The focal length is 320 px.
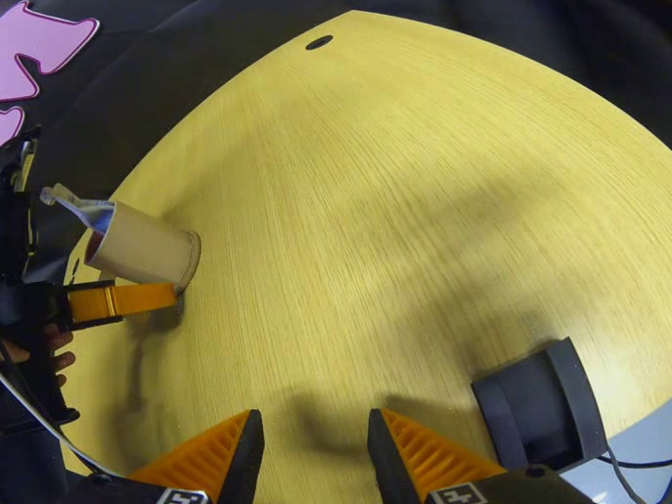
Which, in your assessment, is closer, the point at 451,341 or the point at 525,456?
the point at 525,456

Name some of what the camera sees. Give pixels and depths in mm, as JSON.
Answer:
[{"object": "dark bracket", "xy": [537, 408], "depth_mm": 114}]

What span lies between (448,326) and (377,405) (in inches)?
2.67

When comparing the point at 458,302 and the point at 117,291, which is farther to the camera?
the point at 117,291

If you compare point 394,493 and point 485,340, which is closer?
point 394,493

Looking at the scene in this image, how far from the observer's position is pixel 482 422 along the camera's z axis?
0.131 m

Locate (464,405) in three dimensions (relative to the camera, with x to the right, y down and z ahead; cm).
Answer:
(7.3, 9.1, 14.2)

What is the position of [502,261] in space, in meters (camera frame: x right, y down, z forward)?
(0.098, 0.004, 0.167)

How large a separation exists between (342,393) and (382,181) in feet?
0.577

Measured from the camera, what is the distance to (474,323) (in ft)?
0.527

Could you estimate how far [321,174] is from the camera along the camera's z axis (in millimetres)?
278

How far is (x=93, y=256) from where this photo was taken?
9.32 inches

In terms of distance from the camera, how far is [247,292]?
26.1 centimetres

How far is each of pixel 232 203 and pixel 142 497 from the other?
1.056ft

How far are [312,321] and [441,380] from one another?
0.332 ft

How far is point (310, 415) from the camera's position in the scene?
18.3cm

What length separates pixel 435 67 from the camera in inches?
10.55

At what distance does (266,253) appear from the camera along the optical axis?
269mm
